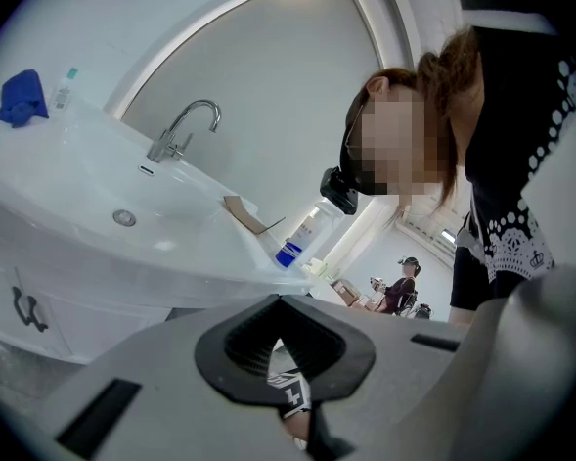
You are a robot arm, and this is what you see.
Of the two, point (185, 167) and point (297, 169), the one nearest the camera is point (185, 167).
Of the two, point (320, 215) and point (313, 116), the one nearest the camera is point (320, 215).
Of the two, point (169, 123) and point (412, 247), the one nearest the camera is point (169, 123).
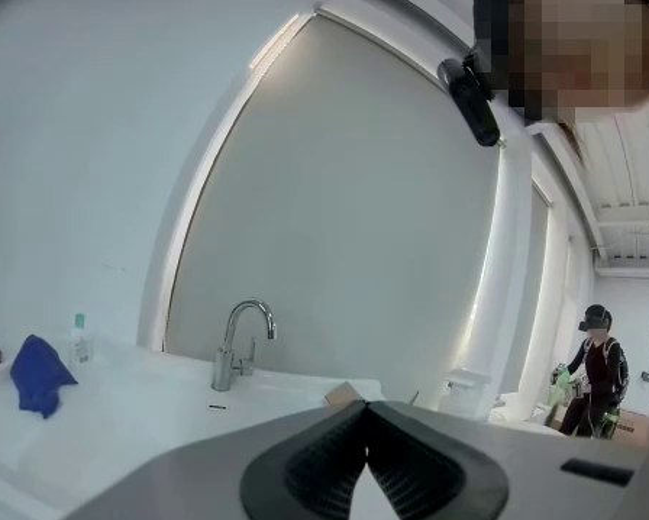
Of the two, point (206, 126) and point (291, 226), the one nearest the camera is point (206, 126).
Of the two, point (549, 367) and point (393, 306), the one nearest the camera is point (393, 306).
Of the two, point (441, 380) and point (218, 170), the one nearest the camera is point (218, 170).
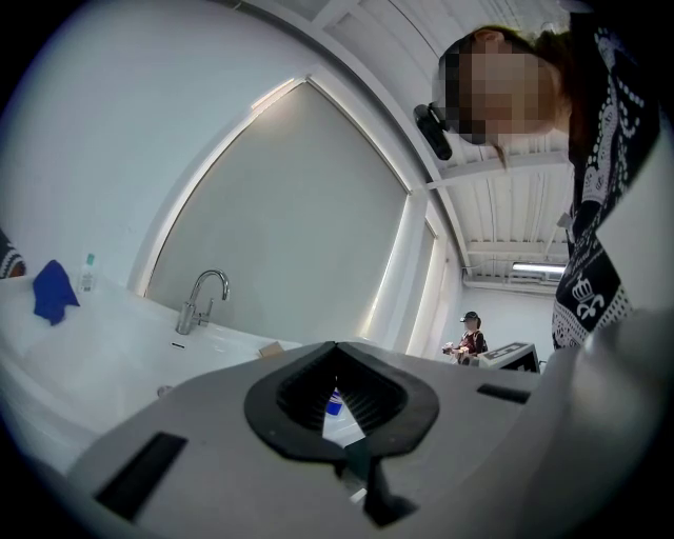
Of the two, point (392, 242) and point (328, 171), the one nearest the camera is point (328, 171).
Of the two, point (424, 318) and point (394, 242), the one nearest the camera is point (394, 242).
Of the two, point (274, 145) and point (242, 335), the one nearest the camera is point (242, 335).
